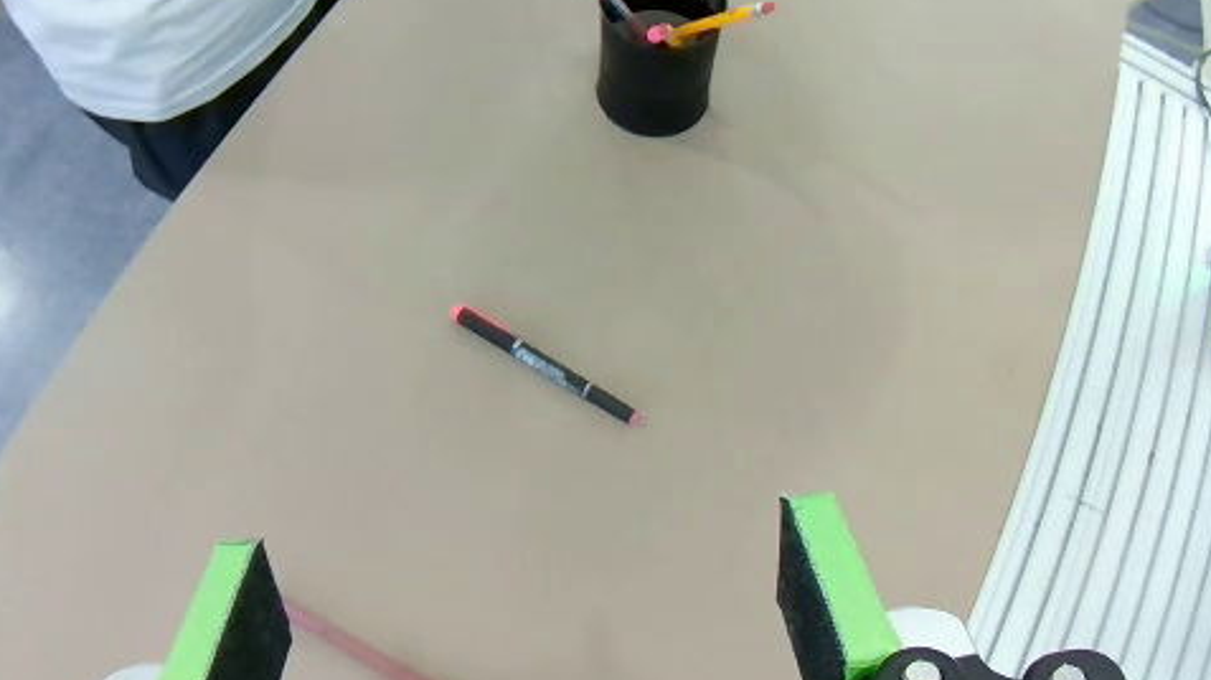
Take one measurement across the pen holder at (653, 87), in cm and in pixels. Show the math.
Physical size ≈ 7.5 cm
Edges: (601, 34), (713, 57)
Apparent size = √((713 − 601)² + (57 − 34)²) = 114 px
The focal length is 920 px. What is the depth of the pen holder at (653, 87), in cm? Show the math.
Depth = focal length × physical size / apparent size = 920 × 7.5 / 114 = 60.5 cm
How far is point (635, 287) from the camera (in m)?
0.598
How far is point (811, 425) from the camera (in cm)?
55.2
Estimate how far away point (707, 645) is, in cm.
50.1
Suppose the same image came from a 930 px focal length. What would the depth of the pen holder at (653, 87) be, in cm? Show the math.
Depth = focal length × physical size / apparent size = 930 × 7.5 / 114 = 61.2 cm
